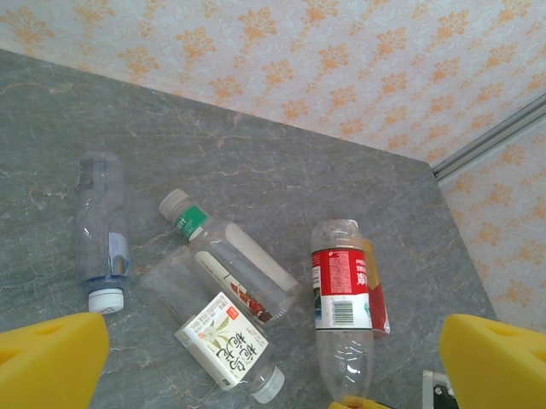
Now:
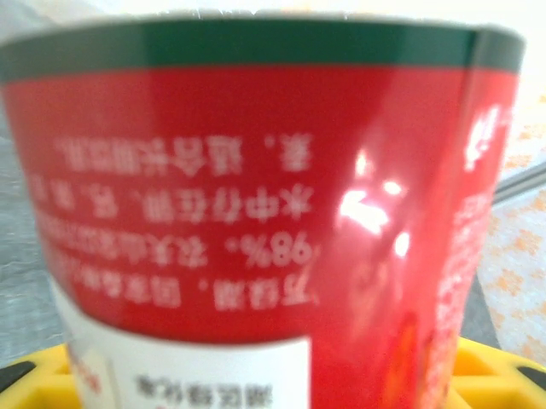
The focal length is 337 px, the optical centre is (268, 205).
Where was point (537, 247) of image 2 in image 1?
[510, 198]
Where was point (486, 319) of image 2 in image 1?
[471, 271]
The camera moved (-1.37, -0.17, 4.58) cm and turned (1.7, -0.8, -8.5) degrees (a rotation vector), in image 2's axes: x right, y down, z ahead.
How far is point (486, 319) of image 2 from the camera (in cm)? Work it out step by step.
Match in image 1: (471, 271)
Lens distortion: small
Corrected for the turn = (471, 271) rotated by (-1.7, 0.8, 8.5) degrees = (466, 312)
Shift in x = 466 − 486 = -20 px
Pixels from centre = 466 − 268 = 198 px
Depth = (focal length × move right − pixels from centre × move ahead) / shift = (337 × (-1.37) − 198 × 4.58) / (-20) = (-461.69 − 906.84) / (-20) = -1368.53 / (-20) = 68.4 cm
